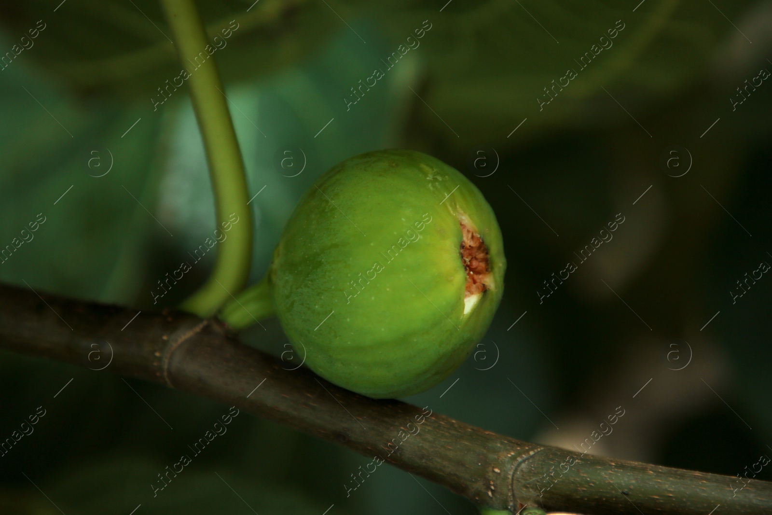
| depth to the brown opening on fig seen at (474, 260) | 0.138 meters |
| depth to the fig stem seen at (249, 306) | 0.150 meters |
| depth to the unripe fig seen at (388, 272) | 0.126 meters |
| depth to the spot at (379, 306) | 0.127 meters |
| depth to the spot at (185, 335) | 0.148 meters |
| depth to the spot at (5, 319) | 0.153 meters |
